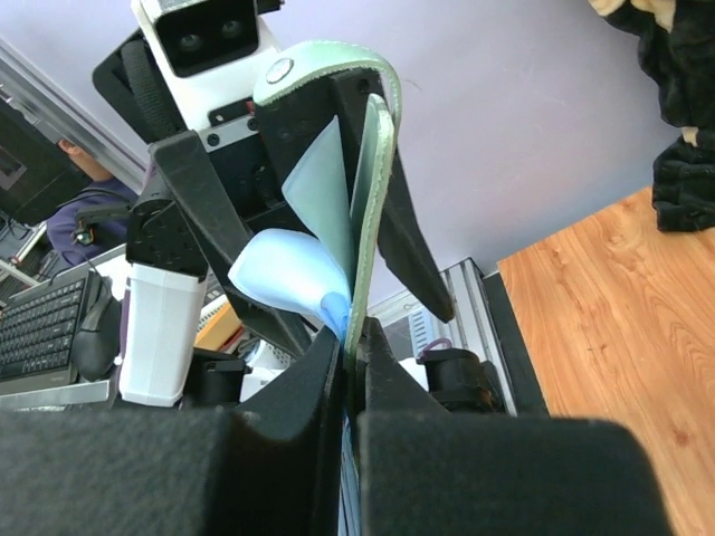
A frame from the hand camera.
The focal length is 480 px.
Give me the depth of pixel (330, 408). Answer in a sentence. The depth is 8 centimeters.
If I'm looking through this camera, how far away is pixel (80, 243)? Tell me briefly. About 132 centimeters.
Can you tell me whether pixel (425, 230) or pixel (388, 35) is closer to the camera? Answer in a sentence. That's pixel (388, 35).
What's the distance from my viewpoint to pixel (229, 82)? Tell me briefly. Depth: 22 centimeters.
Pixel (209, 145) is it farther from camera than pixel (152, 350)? nope
